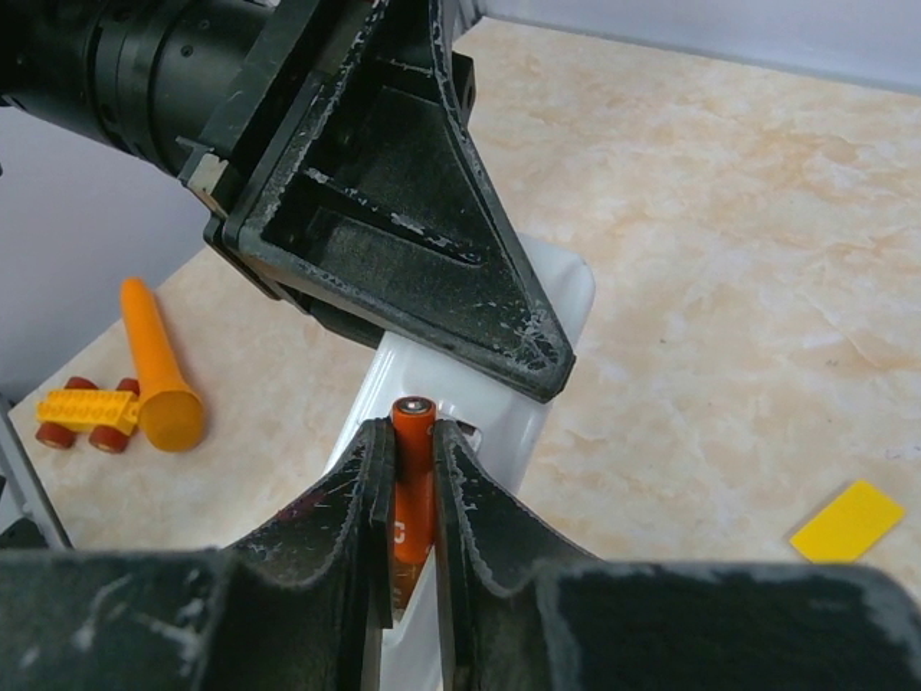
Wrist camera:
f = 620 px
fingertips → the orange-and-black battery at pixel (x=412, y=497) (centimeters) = 1.7
